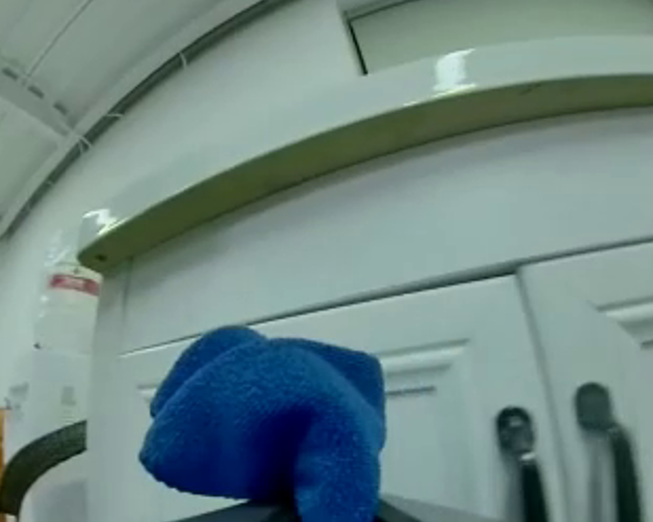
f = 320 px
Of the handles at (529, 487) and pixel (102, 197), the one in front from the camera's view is the handles at (529, 487).
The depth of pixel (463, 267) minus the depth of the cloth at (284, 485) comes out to eight centimetres.
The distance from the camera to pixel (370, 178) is twenty-one centimetres.
